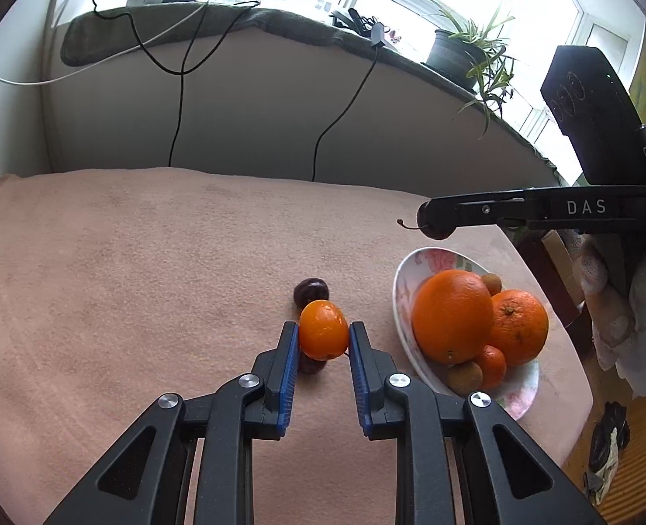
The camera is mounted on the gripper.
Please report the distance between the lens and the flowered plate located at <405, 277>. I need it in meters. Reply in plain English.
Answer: Its depth is about 0.213 meters.
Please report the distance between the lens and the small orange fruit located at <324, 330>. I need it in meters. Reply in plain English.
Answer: Its depth is about 0.114 meters.
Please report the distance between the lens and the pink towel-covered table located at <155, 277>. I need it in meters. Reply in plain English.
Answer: Its depth is about 0.167 meters.
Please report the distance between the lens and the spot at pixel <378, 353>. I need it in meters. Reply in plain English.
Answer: Its depth is about 0.098 meters.
